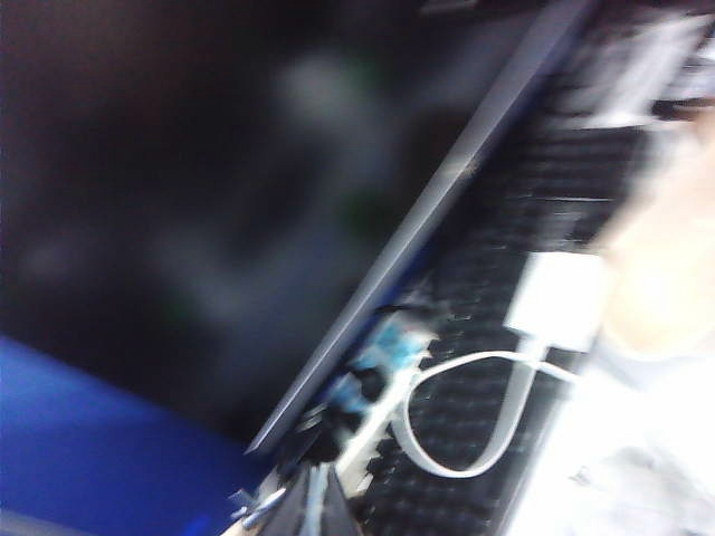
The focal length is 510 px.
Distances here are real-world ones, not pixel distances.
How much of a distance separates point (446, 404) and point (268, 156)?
25.8cm

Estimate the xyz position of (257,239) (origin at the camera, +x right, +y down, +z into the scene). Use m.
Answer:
(-0.083, -0.023, 0.383)

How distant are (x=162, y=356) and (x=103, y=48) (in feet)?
0.69

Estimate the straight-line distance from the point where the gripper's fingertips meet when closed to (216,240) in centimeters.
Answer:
29.9

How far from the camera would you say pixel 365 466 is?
1.549 feet

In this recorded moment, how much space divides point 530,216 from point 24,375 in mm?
509

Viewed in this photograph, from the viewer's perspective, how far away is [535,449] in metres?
0.40

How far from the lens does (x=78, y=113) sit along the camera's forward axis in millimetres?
312

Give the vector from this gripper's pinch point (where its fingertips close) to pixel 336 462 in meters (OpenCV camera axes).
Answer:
(-0.021, 0.158, 0.420)

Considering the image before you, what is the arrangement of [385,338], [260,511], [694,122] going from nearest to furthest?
[260,511], [694,122], [385,338]

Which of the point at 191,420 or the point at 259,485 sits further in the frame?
the point at 259,485

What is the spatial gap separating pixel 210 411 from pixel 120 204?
17.6cm

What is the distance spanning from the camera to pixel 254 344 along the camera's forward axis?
1.334ft

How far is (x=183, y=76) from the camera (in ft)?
1.08

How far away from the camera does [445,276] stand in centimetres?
55.2

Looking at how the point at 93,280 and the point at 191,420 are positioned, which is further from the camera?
the point at 191,420

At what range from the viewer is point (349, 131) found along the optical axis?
388 millimetres

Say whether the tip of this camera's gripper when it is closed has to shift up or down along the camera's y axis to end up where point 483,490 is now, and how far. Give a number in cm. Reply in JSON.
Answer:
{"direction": "down", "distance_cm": 13.0}

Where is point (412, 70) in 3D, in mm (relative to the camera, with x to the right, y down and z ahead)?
(36, -155, 396)

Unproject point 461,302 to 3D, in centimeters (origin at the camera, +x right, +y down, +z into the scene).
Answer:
(9.2, 3.2, 49.0)

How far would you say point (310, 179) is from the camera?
38.6cm

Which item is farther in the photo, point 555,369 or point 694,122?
point 694,122

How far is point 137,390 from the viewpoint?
0.38m

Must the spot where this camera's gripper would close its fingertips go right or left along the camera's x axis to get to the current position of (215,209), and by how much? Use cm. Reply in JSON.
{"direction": "left", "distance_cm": 9.9}

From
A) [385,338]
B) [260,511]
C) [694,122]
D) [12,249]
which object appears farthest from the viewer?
[385,338]

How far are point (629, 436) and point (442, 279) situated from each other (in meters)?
0.24

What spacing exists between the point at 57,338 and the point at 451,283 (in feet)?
1.17
